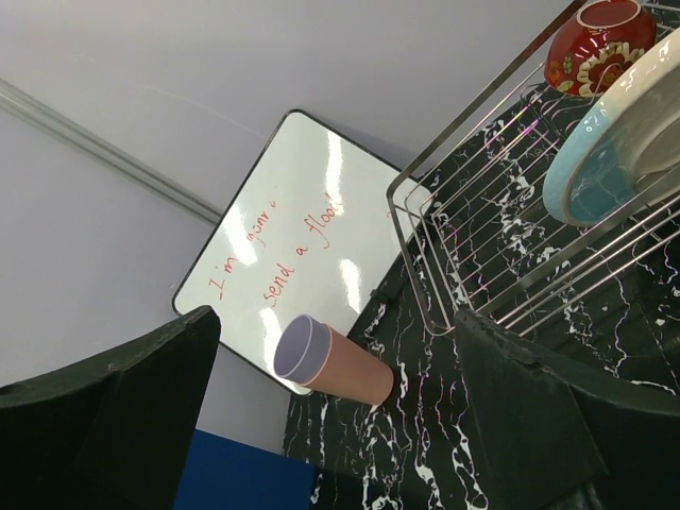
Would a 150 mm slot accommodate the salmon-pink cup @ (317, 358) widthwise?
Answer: Yep
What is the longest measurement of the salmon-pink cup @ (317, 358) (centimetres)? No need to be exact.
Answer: My estimate is 17 cm.
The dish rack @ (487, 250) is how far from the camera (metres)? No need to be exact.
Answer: About 0.57 m.
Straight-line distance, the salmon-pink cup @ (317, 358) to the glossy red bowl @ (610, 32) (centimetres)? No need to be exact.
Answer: I get 48 cm.
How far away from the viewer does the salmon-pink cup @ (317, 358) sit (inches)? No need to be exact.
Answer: 20 in, roughly.
